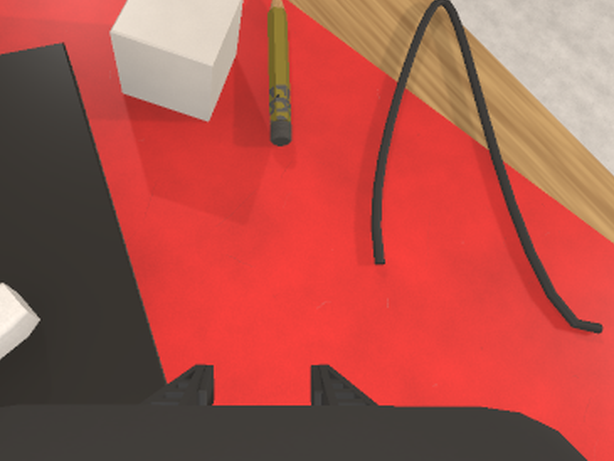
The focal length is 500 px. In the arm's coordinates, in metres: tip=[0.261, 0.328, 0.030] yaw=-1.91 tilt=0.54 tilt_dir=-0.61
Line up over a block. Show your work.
Block: pixel (177, 39)
Where the gripper would land: (240, 390)
Error right in the image ≈ -0.032 m
Error up in the image ≈ 0.129 m
Image right, in the arm's axes = (cos(yaw), sin(yaw)) = (cos(-1.91), sin(-1.91)) = (-0.333, -0.943)
Image up, in the arm's axes = (-sin(yaw), cos(yaw)) = (0.943, -0.333)
Move = error right × image right + error up × image up = -0.032 × (-0.333, -0.943) + 0.129 × (0.943, -0.333) = (0.132, -0.013) m
Goal = tip + move = (0.261, 0.328) + (0.132, -0.013) = (0.393, 0.315) m
Distance to move = √(0.132² + (-0.013)²) = 0.133 m
Lined up before moving (within 0.02 m)? 0.133 ≥ 0.02, so no
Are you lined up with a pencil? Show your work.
Pencil: pixel (278, 74)
Where the gripper would land: (240, 390)
Error right in the image ≈ 0.014 m
Error up in the image ≈ 0.142 m
Image right, in the arm's axes = (cos(yaw), sin(yaw)) = (cos(-1.91), sin(-1.91)) = (-0.333, -0.943)
Image up, in the arm's axes = (-sin(yaw), cos(yaw)) = (0.943, -0.333)
Move = error right × image right + error up × image up = 0.014 × (-0.333, -0.943) + 0.142 × (0.943, -0.333) = (0.129, -0.060) m
Goal = tip + move = (0.261, 0.328) + (0.129, -0.060) = (0.390, 0.268) m
Distance to move = √(0.129² + (-0.060)²) = 0.142 m
Lined up (within 0.02 m)? 0.142 ≥ 0.02, so no
